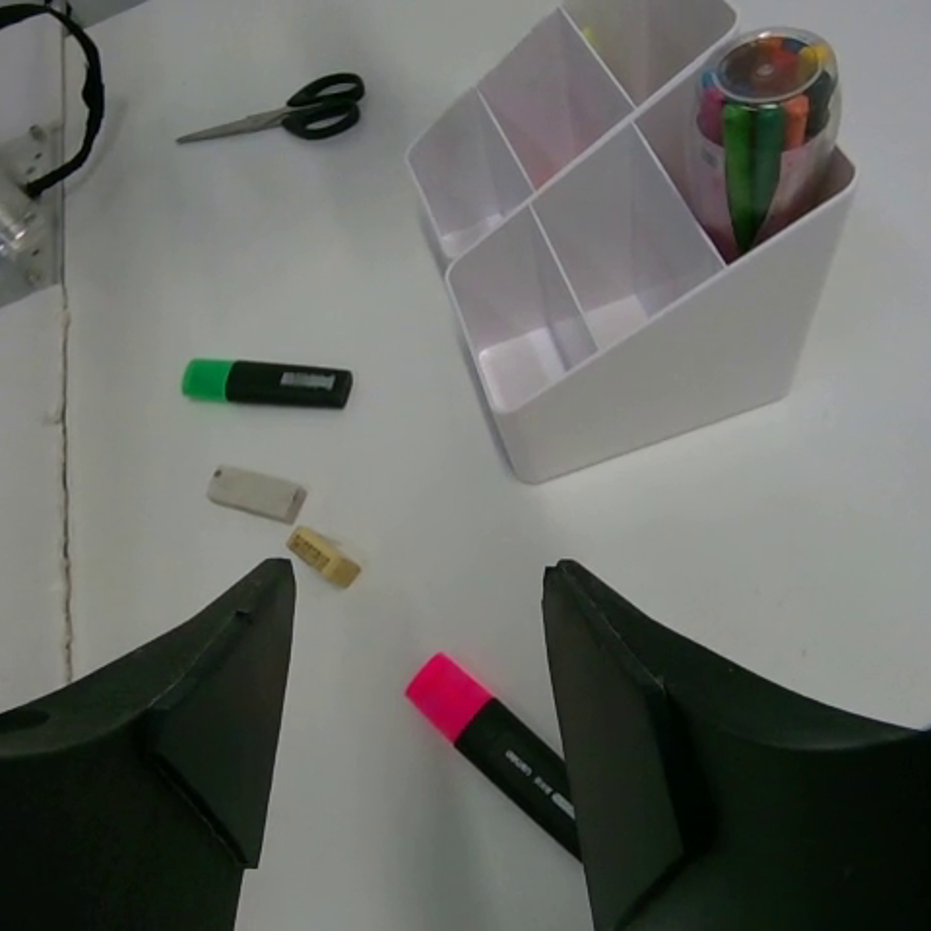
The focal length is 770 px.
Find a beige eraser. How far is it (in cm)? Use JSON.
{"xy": [319, 551], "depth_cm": 37.2}
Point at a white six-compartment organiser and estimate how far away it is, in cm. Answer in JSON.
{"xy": [606, 241], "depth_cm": 38.0}
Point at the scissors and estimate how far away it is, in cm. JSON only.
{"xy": [322, 111], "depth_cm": 56.4}
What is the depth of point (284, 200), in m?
0.536
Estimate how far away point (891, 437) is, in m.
0.349
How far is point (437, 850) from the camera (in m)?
0.316
